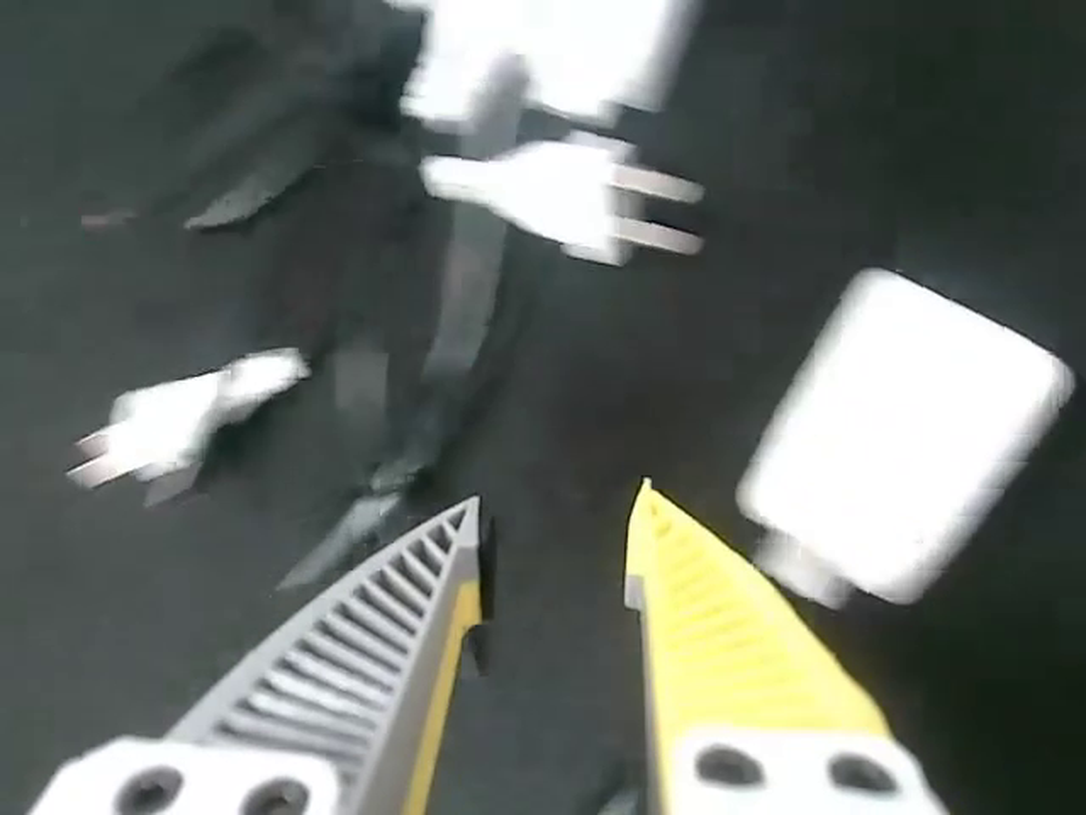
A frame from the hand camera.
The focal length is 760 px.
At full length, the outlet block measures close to 6.3cm.
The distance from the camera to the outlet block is 14.9cm.
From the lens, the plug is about 18.0cm away.
